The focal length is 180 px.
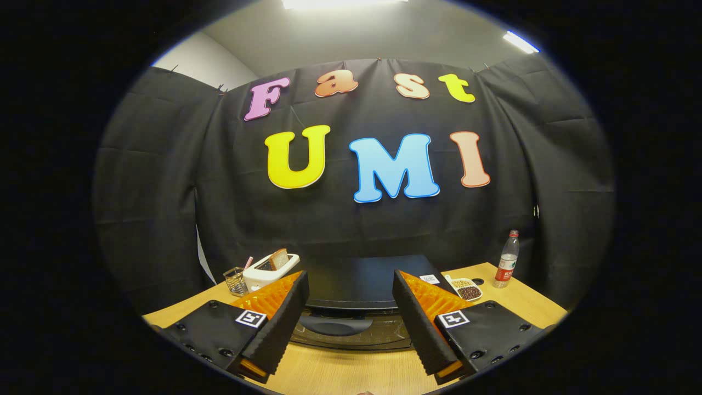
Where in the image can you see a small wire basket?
[236,281]

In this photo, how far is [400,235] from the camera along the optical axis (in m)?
0.687

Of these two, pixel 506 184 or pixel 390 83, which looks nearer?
pixel 506 184

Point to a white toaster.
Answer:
[270, 270]

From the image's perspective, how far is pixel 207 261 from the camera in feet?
2.508

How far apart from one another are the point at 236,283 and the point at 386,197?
68.4 centimetres

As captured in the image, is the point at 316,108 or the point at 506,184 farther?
the point at 316,108

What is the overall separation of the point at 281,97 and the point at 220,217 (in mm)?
834

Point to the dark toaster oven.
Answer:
(356, 299)

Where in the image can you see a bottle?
(507,259)

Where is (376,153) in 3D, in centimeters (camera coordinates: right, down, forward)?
(8.5, -24.2, 70.7)

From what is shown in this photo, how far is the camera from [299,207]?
0.733 metres

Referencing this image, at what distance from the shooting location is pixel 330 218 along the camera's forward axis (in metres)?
0.717

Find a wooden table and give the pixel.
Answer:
(351, 373)

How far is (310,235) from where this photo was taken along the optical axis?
0.723 meters

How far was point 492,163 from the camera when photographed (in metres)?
0.651

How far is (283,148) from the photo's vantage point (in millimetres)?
752

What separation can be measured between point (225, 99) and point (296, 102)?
73.3cm

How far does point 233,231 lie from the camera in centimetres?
75.8

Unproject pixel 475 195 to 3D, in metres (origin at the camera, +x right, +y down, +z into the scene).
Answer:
(0.520, -0.048, 0.659)

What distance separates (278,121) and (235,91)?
705 millimetres
